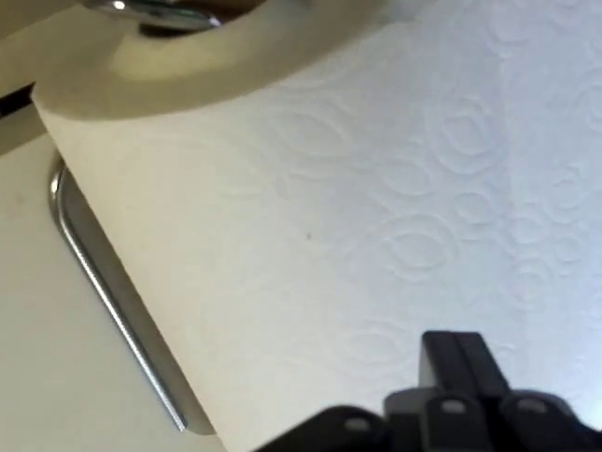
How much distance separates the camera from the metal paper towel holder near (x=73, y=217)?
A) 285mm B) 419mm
A) 285mm
